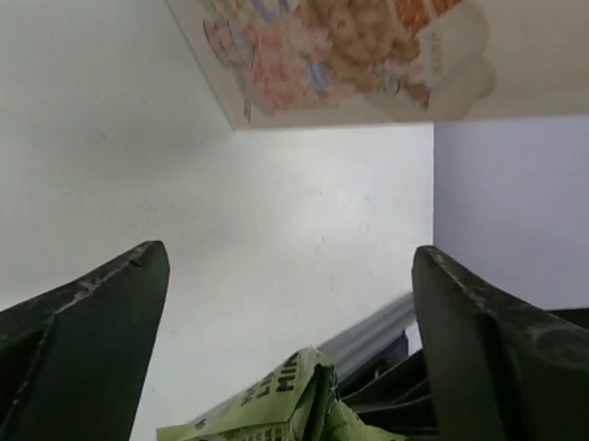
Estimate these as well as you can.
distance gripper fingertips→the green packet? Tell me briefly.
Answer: Distance from the fingertips to the green packet: 49 mm.
